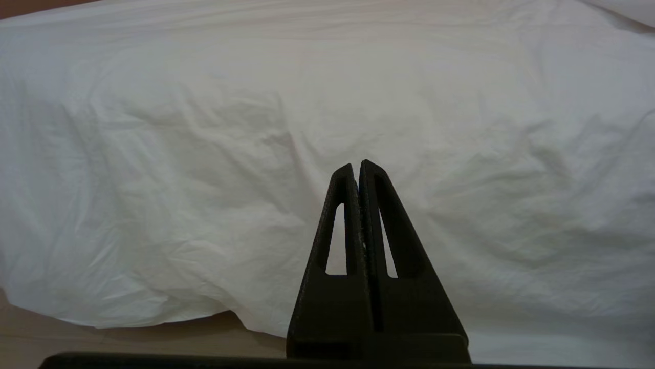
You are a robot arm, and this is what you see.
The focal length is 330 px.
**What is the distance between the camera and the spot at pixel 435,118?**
41.5 centimetres.

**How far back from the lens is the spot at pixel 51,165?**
48.5 centimetres.

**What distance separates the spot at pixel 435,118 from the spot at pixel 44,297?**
66.1 centimetres.

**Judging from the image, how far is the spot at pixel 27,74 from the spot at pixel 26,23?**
24.9 centimetres.

